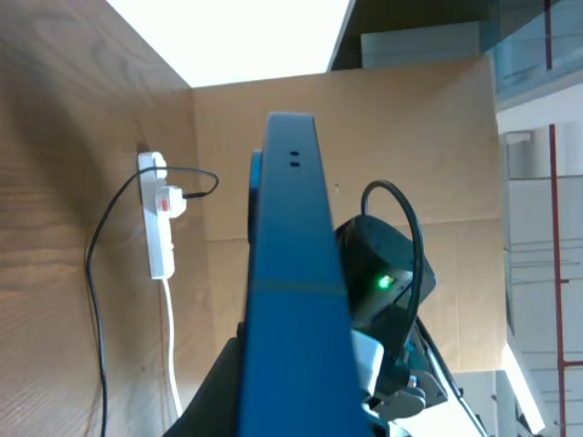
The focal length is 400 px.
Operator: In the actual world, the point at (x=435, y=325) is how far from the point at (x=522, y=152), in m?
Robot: About 2.717 m
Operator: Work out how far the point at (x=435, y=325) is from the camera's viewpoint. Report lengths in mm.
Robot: About 1051 mm
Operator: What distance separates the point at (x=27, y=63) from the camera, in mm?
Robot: About 353 mm
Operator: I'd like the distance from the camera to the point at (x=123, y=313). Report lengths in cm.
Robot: About 51.4 cm
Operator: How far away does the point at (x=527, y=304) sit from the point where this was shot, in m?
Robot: About 3.105 m
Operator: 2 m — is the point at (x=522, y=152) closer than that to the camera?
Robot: Nope
